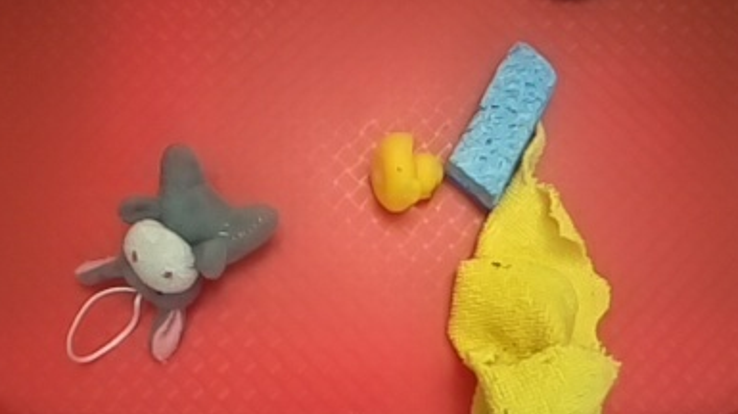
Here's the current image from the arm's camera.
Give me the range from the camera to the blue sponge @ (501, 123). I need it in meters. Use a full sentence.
The blue sponge @ (501, 123) has a depth from the camera of 0.272 meters.
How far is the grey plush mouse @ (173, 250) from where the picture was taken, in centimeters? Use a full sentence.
The depth of the grey plush mouse @ (173, 250) is 24.9 centimeters.
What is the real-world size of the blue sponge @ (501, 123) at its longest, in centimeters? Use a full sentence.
The true length of the blue sponge @ (501, 123), not its pixel size, is 6.9 centimeters.
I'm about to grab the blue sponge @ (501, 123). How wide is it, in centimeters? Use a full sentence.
The blue sponge @ (501, 123) measures 2.6 centimeters across.
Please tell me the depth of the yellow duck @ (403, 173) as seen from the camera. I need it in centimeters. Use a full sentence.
The yellow duck @ (403, 173) lies at roughly 26.3 centimeters from the camera.
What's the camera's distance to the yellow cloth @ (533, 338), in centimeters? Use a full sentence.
Measured from the camera, the yellow cloth @ (533, 338) is 25.5 centimeters away.
